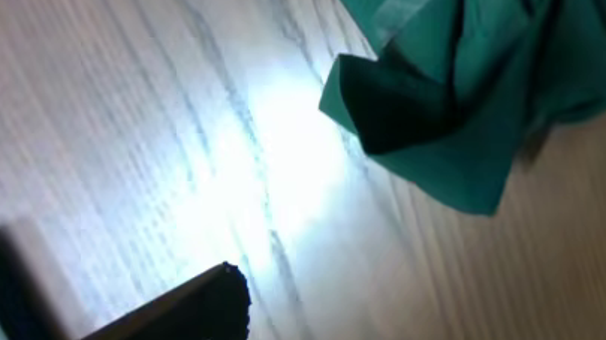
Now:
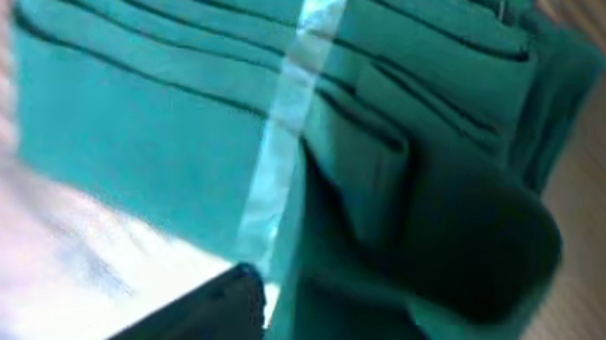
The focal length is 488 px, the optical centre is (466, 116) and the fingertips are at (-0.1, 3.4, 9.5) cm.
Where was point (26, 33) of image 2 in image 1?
out of view
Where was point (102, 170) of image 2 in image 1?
out of view
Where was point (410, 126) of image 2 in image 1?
[550, 2]
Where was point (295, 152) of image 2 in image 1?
out of view
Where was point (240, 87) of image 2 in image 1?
out of view
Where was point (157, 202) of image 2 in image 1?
out of view
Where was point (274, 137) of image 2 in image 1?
out of view
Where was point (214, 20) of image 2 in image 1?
out of view
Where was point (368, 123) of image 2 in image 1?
out of view
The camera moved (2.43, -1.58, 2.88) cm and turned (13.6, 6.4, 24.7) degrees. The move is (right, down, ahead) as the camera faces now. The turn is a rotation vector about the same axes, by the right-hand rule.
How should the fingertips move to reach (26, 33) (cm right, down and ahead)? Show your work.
Same point in image 1: out of view, so can't triangulate
Estimated depth ≈ 15.6 cm
Right of the camera ≈ -14.3 cm
Down from the camera ≈ -2.7 cm
Offset = (right, down, depth) - fingertips = (-14.3, -2.7, 15.6) - (-0.1, 3.4, 9.5) = (-14.2, -6.1, 6.1) cm
Would the fingertips close on that exact spot? no
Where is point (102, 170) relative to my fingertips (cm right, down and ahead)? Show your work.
Same point in image 1: out of view, so can't triangulate
Estimated depth ≈ 16.0 cm
Right of the camera ≈ -12.1 cm
Down from the camera ≈ 1.8 cm
Offset = (right, down, depth) - fingertips = (-12.1, 1.8, 16.0) - (-0.1, 3.4, 9.5) = (-12.0, -1.6, 6.5) cm
Would the fingertips close on that exact spot? no
